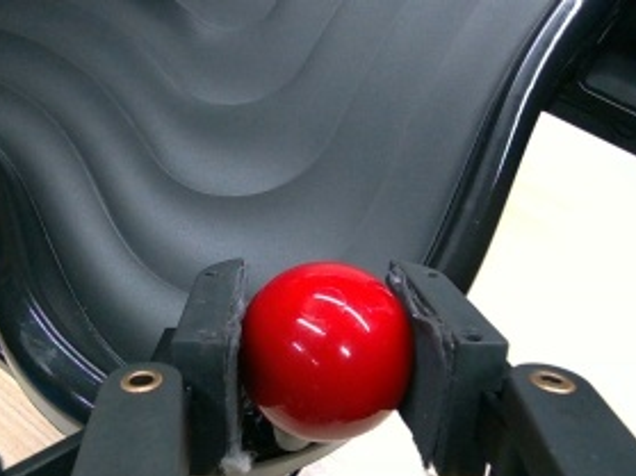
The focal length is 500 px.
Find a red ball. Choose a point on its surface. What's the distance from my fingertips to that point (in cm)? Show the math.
Where the fingertips would meet: pixel (312, 301), depth ~ 11.2 cm
Red ball: pixel (324, 351), depth ~ 8.2 cm
Ahead = object depth - fingertip depth = 8.2 - 11.2 = -3.0 cm
Right of the fingertips ~ 0.0 cm
Down from the fingertips ~ 0.6 cm
Total distance = sqrt(ahead**2 + right**2 + down**2) = sqrt((-3.0)**2 + 0.0**2 + 0.6**2) = 3.1 cm
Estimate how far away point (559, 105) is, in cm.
106.8
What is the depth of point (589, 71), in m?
1.024
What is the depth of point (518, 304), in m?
0.295
